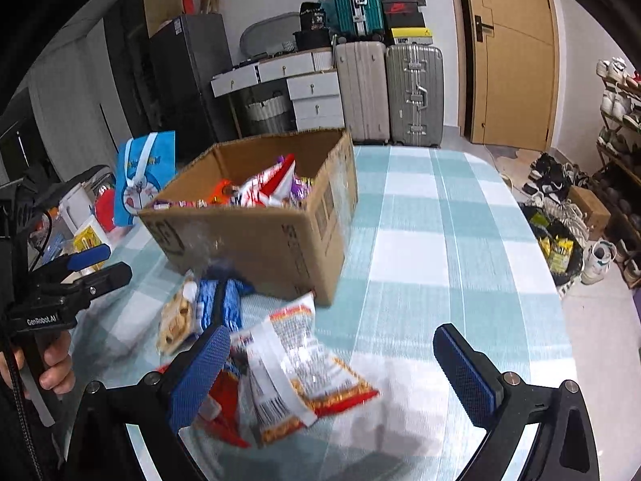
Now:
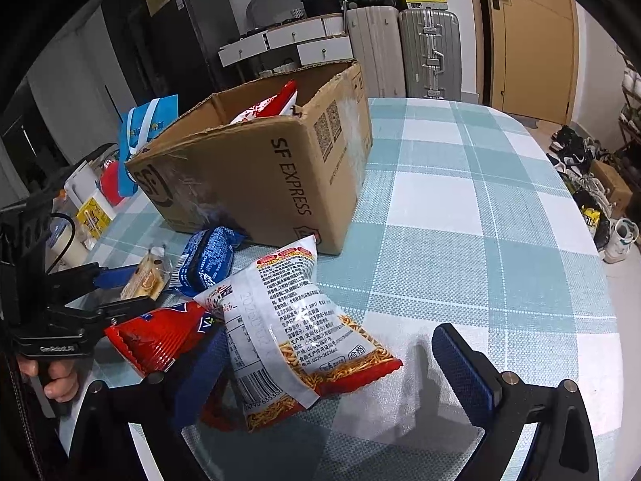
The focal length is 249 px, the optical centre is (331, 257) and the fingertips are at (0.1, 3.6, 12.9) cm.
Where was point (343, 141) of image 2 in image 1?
[335, 214]
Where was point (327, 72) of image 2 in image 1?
[320, 138]
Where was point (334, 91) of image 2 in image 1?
[329, 174]
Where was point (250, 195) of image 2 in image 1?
[259, 258]
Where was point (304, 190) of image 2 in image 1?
[305, 261]
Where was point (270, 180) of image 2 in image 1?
[277, 251]
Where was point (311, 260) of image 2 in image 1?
[311, 316]
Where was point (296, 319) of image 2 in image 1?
[302, 362]
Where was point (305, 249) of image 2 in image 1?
[306, 307]
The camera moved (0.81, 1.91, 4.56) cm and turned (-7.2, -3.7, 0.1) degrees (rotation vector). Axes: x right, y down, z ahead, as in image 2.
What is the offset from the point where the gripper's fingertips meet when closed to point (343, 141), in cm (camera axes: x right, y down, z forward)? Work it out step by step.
In image 1: (335, 214)
Lens distortion: too large to triangulate
Depth by eye ≈ 16.6 cm
Right of the camera ≈ 0.8 cm
Down from the camera ≈ -8.4 cm
From the fingertips = (right, down, depth) - fingertips = (0.8, -8.4, 16.6) - (0.1, 3.6, 12.9) = (0.7, -12.0, 3.7) cm
Between the fingers? no
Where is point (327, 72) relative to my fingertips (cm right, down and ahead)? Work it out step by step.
In image 1: (320, 138)
Lens distortion: too large to triangulate
Depth by eye ≈ 21.2 cm
Right of the camera ≈ -0.4 cm
Down from the camera ≈ -19.9 cm
From the fingertips = (right, down, depth) - fingertips = (-0.4, -19.9, 21.2) - (0.1, 3.6, 12.9) = (-0.5, -23.5, 8.3) cm
Between the fingers? no
